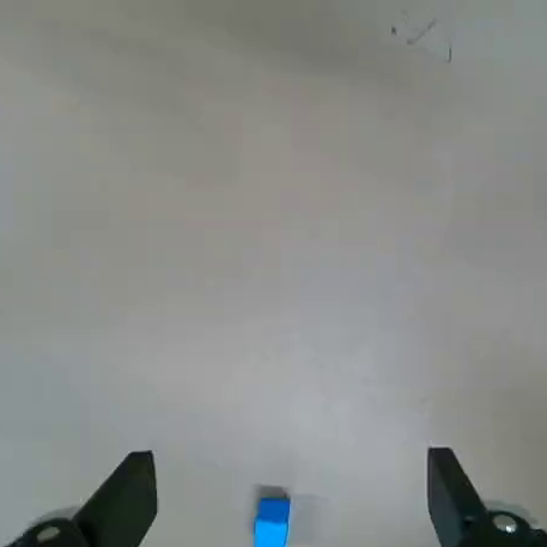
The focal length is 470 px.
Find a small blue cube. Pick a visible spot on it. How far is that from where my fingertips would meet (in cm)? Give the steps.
Where the fingertips would meet: at (295, 451), depth ≈ 15.6 cm
Small blue cube: at (269, 541), depth ≈ 28.8 cm
Forward = object depth - fingertip depth = 28.8 - 15.6 = 13.2 cm
Right of the fingertips ≈ -2.3 cm
Down from the fingertips ≈ 10.3 cm
Straight-line distance = √(forward² + right² + down²) = √(13.2² + (-2.3)² + 10.3²) = 16.9 cm
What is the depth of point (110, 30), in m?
0.215
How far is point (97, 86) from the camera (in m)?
0.224
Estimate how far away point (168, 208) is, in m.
0.242
